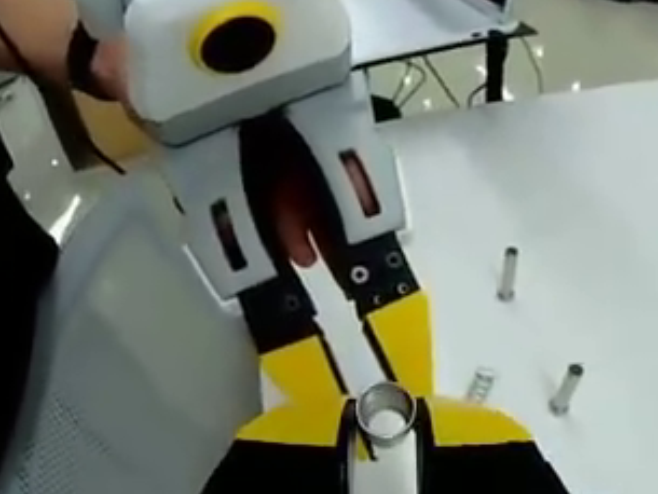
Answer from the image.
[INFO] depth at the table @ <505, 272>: 37 cm
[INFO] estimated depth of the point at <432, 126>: 63 cm
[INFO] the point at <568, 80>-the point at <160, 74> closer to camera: The point at <160, 74>
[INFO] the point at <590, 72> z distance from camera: 232 cm
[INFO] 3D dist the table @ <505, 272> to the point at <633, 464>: 20 cm
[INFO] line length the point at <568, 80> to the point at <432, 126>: 217 cm
